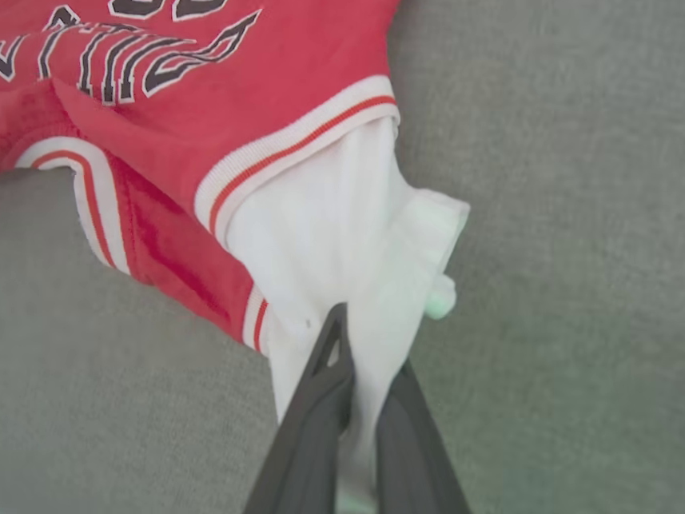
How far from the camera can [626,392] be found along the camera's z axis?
0.145 meters

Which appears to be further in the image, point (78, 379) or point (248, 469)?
point (78, 379)

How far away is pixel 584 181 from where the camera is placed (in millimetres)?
162

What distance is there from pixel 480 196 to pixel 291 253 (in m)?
0.092

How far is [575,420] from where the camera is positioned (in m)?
0.148

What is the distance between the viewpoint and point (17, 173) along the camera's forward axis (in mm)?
267

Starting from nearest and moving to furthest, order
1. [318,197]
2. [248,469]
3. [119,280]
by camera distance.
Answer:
[318,197], [248,469], [119,280]

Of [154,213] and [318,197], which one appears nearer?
[318,197]

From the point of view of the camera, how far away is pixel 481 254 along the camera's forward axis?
166 mm

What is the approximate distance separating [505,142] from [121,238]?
0.587 feet

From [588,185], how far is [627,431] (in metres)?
0.096

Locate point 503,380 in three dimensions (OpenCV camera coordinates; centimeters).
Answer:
(6.4, 4.9, 15.7)

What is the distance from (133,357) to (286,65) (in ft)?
0.547

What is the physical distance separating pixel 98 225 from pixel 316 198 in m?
0.115

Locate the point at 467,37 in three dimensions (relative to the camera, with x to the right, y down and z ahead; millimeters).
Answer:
(62, -110, 192)

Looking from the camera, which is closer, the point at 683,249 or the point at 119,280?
the point at 683,249

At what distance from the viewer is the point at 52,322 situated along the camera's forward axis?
0.235m

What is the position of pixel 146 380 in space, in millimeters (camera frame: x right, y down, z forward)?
(-102, 64, 207)

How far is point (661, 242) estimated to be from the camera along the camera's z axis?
0.151m

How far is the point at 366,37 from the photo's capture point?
162 mm

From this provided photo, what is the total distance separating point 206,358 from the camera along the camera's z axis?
19.7 centimetres

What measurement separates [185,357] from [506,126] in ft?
0.621

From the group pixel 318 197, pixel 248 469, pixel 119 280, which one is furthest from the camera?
pixel 119 280
